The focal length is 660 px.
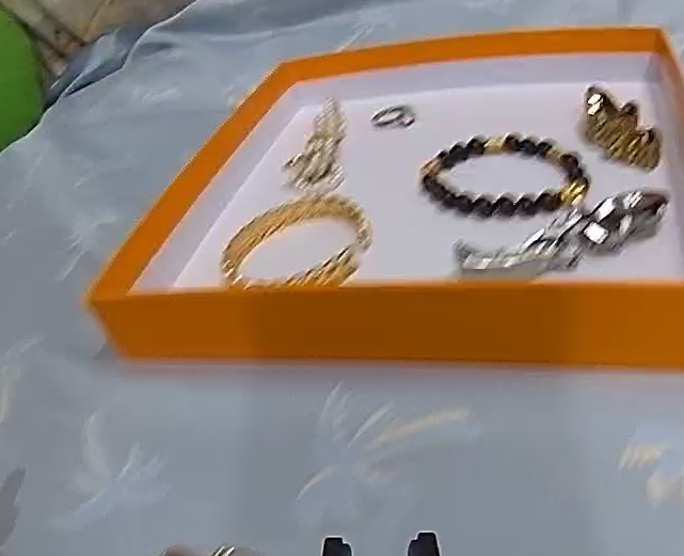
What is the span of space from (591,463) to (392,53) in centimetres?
25.8

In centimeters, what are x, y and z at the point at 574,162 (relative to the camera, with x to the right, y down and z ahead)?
(9.2, -4.9, 25.2)

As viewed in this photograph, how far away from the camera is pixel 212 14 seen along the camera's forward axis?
1.609ft

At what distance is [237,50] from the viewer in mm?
468

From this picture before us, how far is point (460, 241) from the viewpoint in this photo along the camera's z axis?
23.9cm

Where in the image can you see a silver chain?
(571, 241)

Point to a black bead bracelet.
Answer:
(504, 174)

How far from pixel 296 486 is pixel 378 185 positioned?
15.2 centimetres

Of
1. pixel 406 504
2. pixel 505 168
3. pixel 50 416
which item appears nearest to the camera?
pixel 406 504

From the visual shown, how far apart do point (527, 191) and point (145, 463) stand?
172 millimetres

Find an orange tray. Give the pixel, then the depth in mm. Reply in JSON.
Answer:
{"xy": [416, 327], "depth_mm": 184}

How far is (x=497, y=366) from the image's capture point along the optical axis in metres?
0.18

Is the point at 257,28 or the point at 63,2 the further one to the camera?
the point at 63,2

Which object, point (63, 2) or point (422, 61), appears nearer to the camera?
point (422, 61)

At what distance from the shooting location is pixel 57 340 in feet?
0.86

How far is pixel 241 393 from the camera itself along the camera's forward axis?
0.674 feet

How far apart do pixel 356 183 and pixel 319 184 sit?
0.060 feet

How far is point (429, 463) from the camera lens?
0.17 meters

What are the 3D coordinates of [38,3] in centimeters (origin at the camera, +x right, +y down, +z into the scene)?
(-29.7, -28.3, 56.9)

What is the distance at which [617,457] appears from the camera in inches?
5.92
